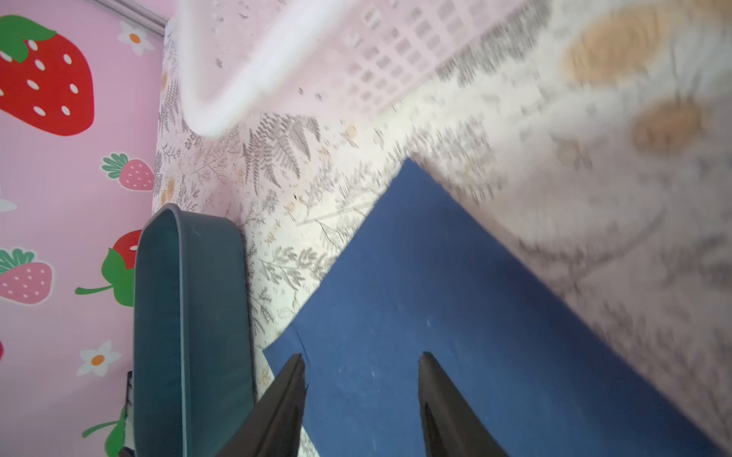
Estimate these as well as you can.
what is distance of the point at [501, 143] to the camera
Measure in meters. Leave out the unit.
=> 0.135
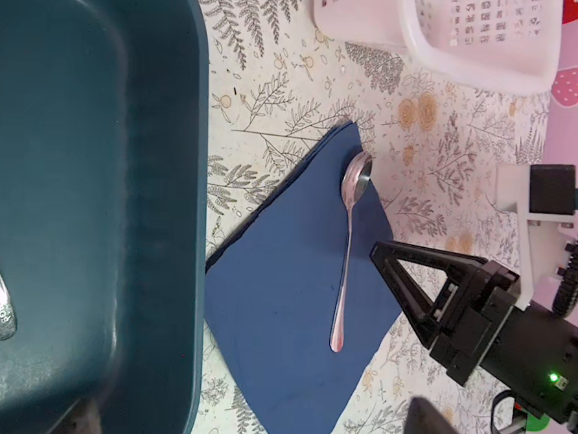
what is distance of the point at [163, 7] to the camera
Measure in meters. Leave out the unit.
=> 0.196
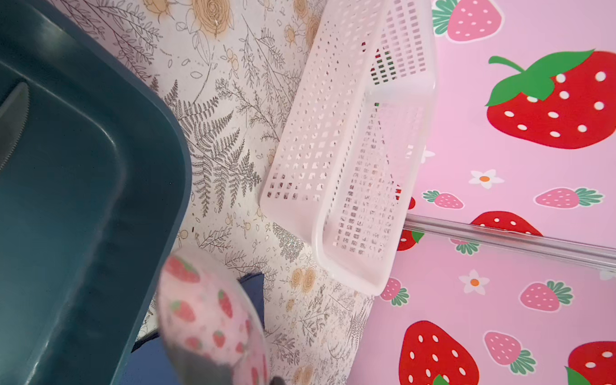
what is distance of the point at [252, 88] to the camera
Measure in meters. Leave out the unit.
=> 0.324
